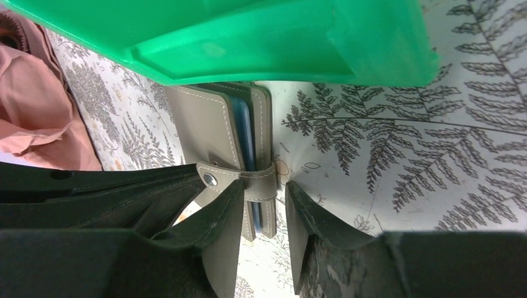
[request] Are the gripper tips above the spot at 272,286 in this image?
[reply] yes
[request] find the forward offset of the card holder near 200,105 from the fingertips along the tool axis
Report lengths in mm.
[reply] 30 millimetres
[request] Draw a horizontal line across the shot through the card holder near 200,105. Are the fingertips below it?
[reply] yes
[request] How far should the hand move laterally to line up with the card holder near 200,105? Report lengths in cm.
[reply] left by 3.4 centimetres
